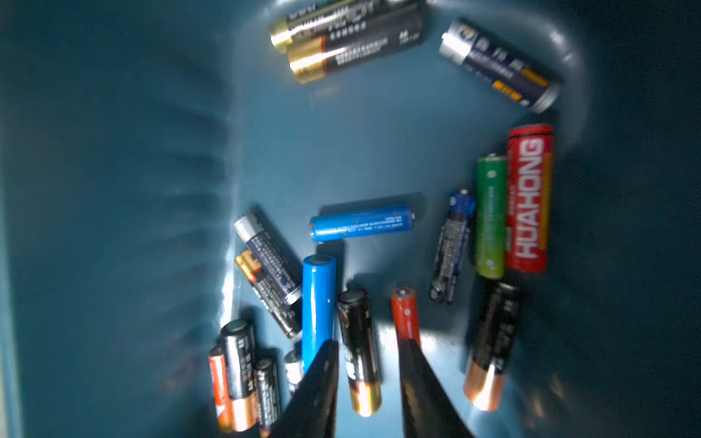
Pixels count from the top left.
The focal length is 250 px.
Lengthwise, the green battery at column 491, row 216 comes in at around 45 mm.
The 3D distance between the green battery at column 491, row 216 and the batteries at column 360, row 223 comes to 49 mm.
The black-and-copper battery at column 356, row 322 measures 14 mm across.
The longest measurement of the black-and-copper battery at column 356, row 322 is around 52 mm.
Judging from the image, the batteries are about 42 mm long.
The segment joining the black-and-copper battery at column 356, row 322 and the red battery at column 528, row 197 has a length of 79 mm.
